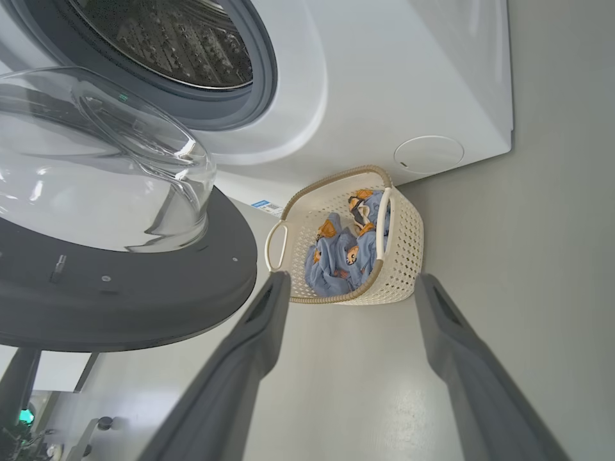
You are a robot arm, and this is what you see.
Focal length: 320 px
Depth-wise, of pixel 364,204 and pixel 332,307, the nearer is pixel 364,204.
The distance separating pixel 306,164 and pixel 233,178 is roughly 193 millimeters.
Given pixel 306,164 and pixel 233,178, the farther one from the lens is pixel 233,178.
Measured point to point, pixel 364,204 and pixel 299,438 are 438 millimeters apart.
